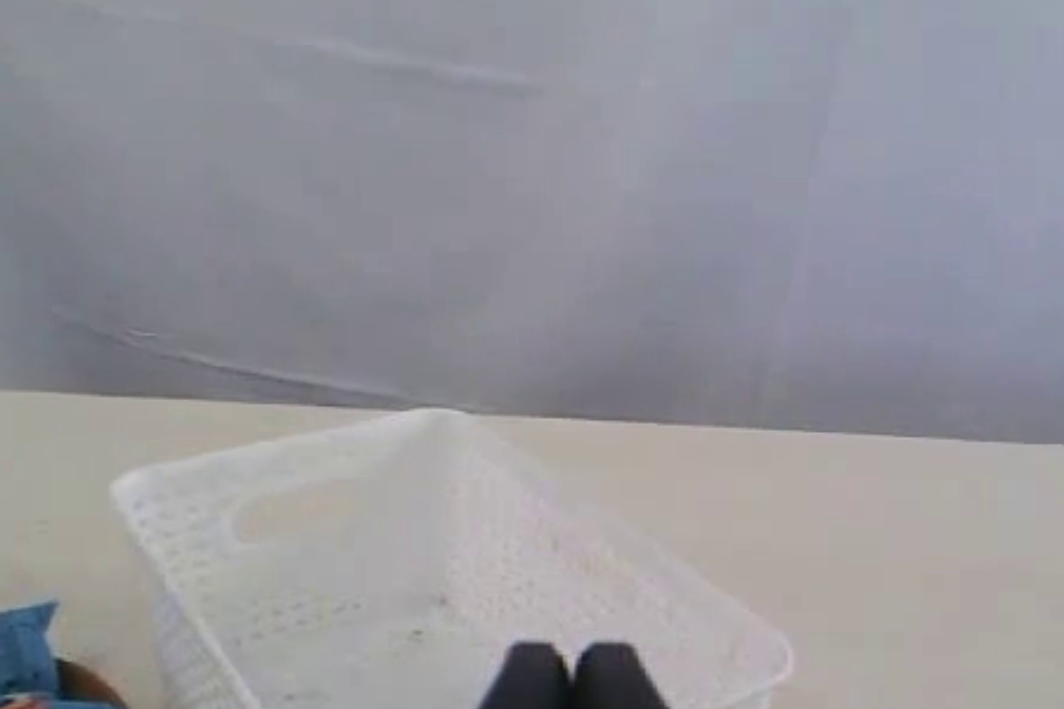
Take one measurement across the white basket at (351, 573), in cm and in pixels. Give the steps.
Physical size ≈ 19.3 cm
Edges: (165, 695), (688, 571)
Apparent size = √((688 − 165)² + (695 − 571)²) = 537 px
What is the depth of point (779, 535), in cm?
58.8
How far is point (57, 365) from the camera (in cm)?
97.6
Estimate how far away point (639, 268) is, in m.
0.932
